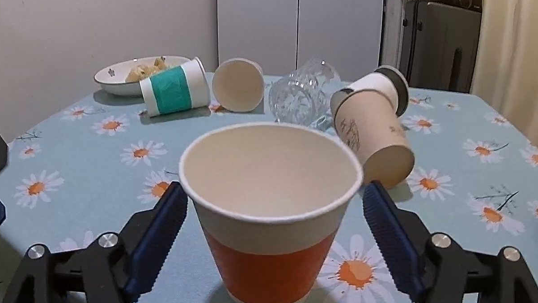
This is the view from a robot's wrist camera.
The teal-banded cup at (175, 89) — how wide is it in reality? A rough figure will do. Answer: 6 centimetres
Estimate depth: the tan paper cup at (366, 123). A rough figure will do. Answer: 24 centimetres
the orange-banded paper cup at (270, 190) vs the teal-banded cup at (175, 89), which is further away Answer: the teal-banded cup
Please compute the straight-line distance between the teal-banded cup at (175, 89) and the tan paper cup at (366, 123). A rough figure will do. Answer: 25 centimetres
